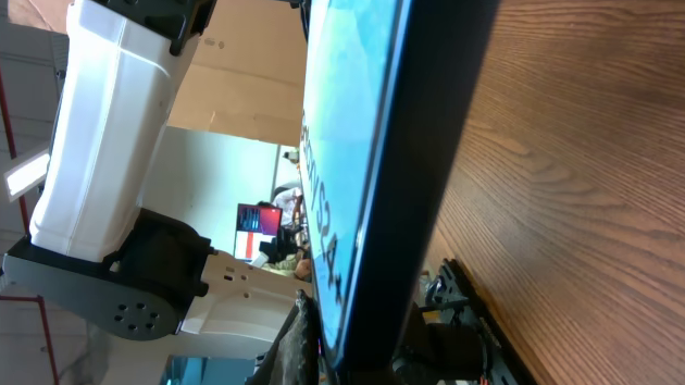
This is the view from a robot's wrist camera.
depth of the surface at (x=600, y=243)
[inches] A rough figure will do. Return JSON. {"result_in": 13}
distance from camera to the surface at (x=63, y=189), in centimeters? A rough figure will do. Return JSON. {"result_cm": 23}
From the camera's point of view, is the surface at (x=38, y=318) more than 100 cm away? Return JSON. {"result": true}
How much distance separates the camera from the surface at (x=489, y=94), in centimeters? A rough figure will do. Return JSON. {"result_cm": 52}
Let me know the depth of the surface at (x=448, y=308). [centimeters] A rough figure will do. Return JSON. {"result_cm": 49}
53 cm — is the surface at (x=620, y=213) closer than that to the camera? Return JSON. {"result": true}
